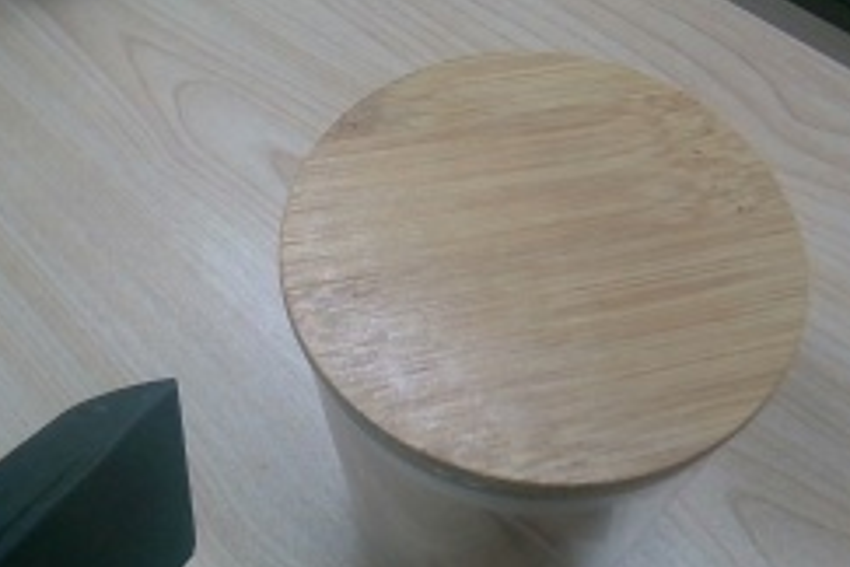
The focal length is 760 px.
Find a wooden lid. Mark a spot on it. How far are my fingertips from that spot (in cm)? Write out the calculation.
Where the fingertips would meet: pixel (527, 400), depth ~ 11.2 cm
Wooden lid: pixel (547, 274), depth ~ 9.5 cm
Ahead = object depth - fingertip depth = 9.5 - 11.2 = -1.7 cm
Right of the fingertips ~ 0.1 cm
Down from the fingertips ~ -1.7 cm
Total distance = sqrt(ahead**2 + right**2 + down**2) = sqrt((-1.7)**2 + 0.1**2 + (-1.7)**2) = 2.4 cm
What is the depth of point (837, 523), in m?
0.172
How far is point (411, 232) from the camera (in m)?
0.098
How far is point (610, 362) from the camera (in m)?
0.089
